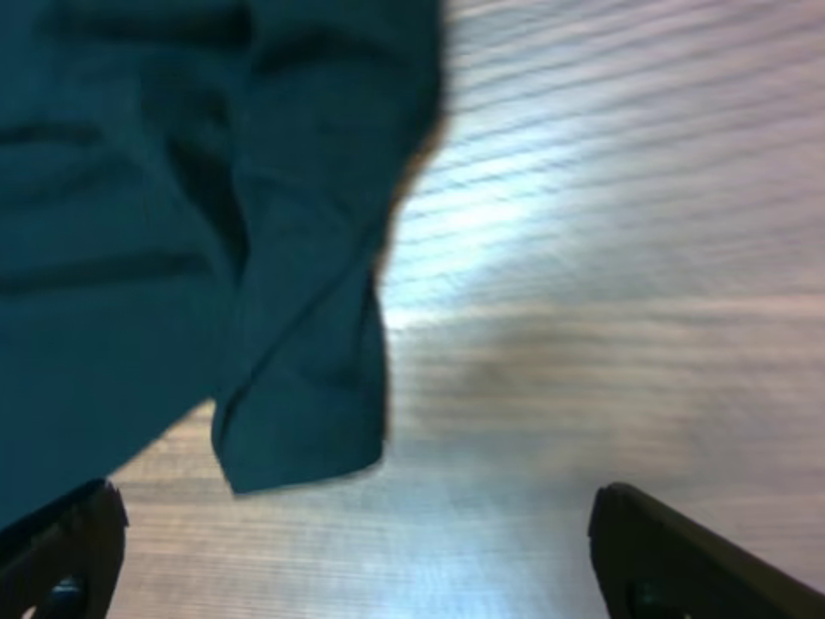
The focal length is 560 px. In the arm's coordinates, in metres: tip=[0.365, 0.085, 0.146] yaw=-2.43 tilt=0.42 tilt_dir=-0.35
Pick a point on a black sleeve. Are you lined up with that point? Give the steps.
Black sleeve: pixel (310, 344)
Spot straight below the gripper: (432, 367)
Error right in the image ≈ -0.055 m
Error up in the image ≈ 0.009 m
Image right, in the arm's axes = (cos(yaw), sin(yaw)) = (cos(-2.43), sin(-2.43)) = (-0.757, -0.653)
Image up, in the arm's axes = (-sin(yaw), cos(yaw)) = (0.653, -0.757)
Move = error right × image right + error up × image up = -0.055 × (-0.757, -0.653) + 0.009 × (0.653, -0.757) = (0.048, 0.029) m
Target = tip + move = (0.365, 0.085) + (0.048, 0.029) = (0.413, 0.114) m
Distance to move = √(0.048² + 0.029²) = 0.056 m
Lined up (within 0.02 m)? 0.056 ≥ 0.02, so no
